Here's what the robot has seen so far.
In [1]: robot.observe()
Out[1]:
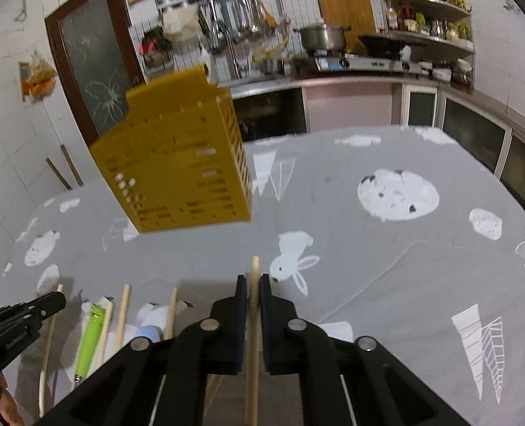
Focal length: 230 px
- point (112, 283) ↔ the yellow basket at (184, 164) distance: 0.155 m
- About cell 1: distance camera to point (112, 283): 0.203 m
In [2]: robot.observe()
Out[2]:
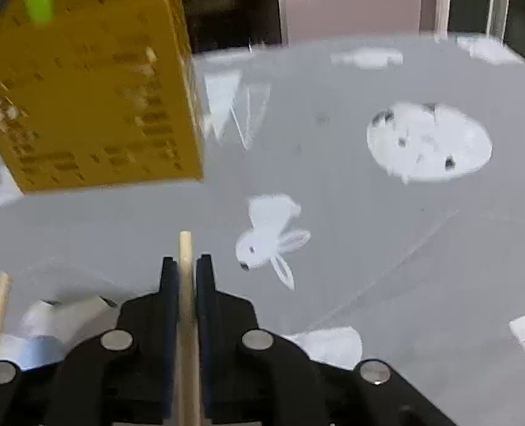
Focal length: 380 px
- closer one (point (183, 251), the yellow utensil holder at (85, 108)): point (183, 251)
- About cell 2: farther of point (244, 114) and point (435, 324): point (244, 114)
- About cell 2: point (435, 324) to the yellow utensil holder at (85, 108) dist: 0.239 m
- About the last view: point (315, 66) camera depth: 0.353 m
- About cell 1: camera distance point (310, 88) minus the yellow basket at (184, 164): 0.689 m
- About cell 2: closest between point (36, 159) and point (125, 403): point (125, 403)
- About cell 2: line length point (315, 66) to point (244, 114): 0.101 m
